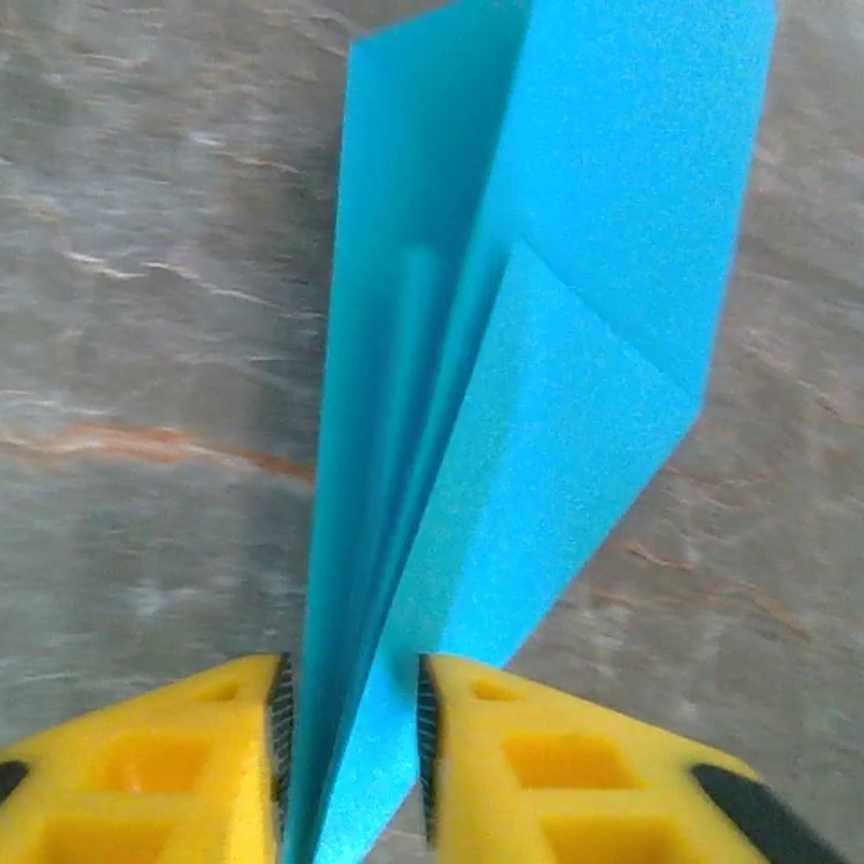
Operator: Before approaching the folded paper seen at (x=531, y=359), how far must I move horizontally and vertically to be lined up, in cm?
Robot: right: 2.8 cm, then up: 3.3 cm
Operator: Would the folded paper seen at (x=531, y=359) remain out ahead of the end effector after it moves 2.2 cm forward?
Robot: yes
